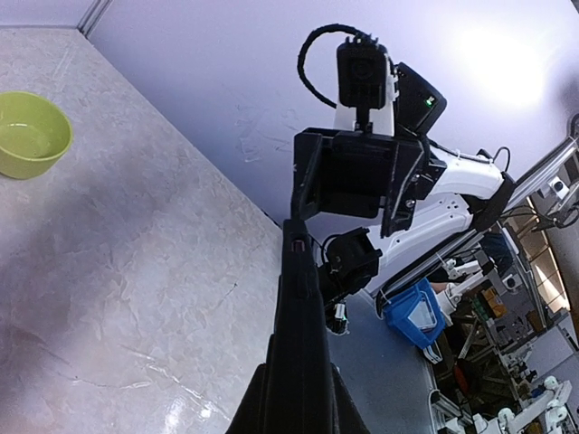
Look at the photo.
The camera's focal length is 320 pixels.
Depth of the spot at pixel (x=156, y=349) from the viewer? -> 27.8 centimeters
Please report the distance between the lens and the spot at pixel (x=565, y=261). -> 321.6 centimeters
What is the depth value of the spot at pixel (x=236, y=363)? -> 34.4 centimeters
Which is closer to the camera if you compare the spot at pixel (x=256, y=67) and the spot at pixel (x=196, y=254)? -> The spot at pixel (x=196, y=254)
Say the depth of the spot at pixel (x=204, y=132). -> 68.1 centimeters
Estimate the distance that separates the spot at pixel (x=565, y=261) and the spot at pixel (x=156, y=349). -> 491.5 centimeters
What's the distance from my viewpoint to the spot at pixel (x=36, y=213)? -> 25.3 centimeters
